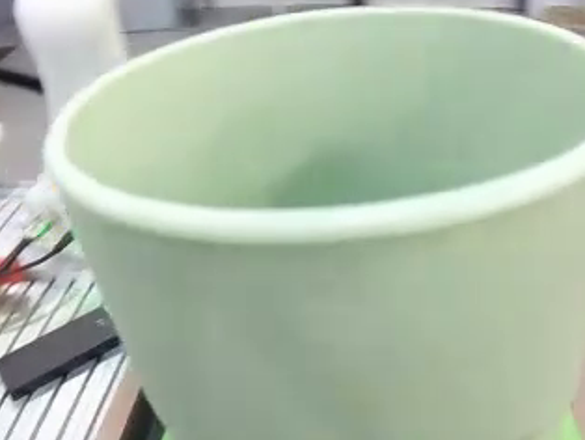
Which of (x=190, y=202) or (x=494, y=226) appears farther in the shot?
(x=190, y=202)

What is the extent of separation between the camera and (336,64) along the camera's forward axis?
11.4 centimetres

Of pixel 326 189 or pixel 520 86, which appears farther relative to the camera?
pixel 326 189

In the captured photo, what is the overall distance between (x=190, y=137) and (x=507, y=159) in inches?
2.05

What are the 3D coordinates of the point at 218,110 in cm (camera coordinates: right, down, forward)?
(-1.2, -1.8, 11.0)

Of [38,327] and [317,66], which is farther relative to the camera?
[38,327]

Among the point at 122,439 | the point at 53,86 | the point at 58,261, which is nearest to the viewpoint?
the point at 122,439

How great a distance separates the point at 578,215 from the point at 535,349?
17mm

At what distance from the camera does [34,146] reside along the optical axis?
279.5 centimetres

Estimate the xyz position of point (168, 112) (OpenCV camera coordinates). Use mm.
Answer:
(-20, -17, 104)

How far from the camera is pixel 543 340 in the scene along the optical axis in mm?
69

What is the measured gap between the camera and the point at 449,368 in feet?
0.212

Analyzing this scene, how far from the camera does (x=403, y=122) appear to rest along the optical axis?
0.379 ft

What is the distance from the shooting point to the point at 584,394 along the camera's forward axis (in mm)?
437

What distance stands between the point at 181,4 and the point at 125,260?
414.4 cm

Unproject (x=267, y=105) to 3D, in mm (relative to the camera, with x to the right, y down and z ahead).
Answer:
(-4, -20, 114)

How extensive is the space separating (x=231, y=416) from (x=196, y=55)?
0.059 m

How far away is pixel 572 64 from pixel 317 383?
57 mm

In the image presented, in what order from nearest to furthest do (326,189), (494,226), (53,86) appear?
(494,226) < (326,189) < (53,86)

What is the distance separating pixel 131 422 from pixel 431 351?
0.419m

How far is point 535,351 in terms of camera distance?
0.069 m

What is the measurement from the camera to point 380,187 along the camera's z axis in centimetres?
12.2

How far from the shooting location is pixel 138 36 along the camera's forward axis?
388.7cm
